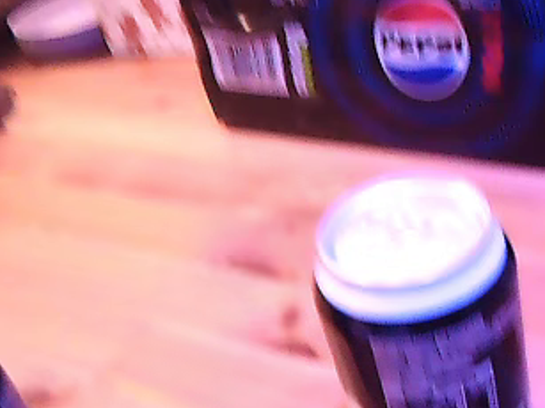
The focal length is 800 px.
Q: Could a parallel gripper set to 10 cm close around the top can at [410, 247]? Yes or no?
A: yes
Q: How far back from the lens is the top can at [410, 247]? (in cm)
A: 23.5 cm
